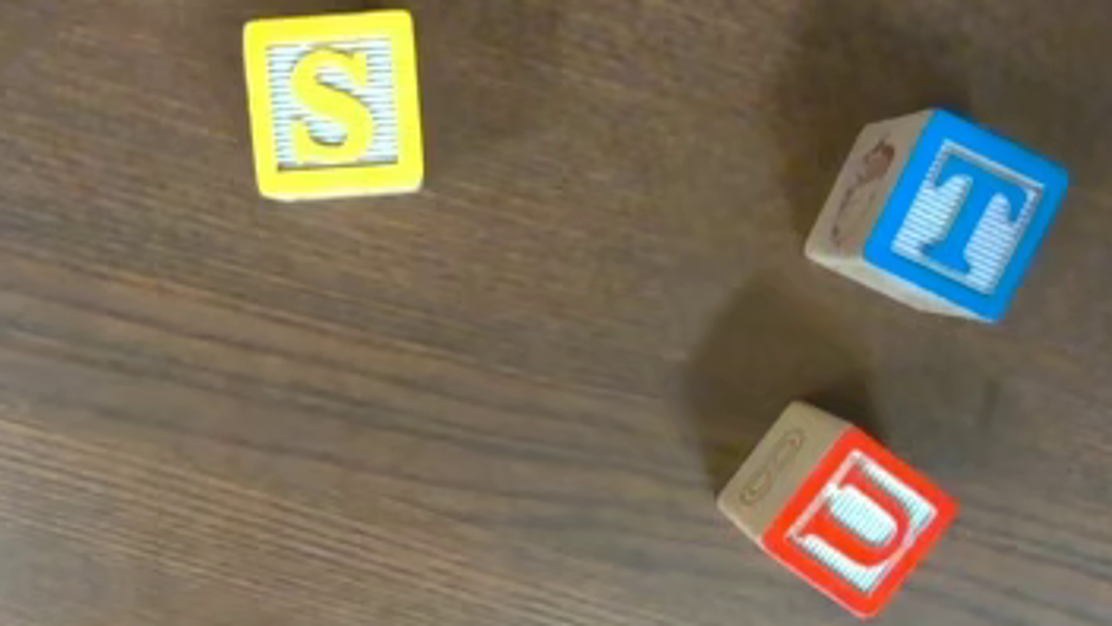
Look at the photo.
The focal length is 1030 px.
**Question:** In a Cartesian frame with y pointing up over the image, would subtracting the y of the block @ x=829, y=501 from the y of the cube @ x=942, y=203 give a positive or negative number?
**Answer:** positive

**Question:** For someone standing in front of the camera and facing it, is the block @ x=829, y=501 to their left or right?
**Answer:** left

